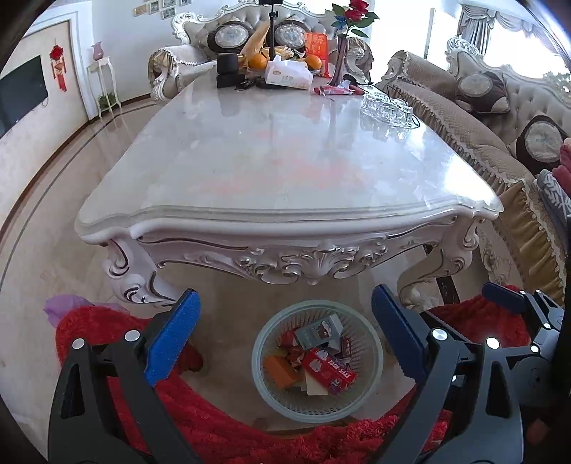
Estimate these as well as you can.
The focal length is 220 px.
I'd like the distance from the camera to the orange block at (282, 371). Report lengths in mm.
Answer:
About 351 mm from the camera.
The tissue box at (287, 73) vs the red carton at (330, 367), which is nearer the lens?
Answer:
The red carton is closer to the camera.
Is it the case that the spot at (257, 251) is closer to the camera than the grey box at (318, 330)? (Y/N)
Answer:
Y
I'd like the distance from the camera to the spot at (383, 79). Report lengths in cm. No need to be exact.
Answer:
Estimated at 119 cm.
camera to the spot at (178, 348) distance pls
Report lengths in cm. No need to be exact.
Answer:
About 8 cm from the camera.
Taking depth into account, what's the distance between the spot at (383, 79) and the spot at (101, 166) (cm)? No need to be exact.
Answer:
About 235 cm.
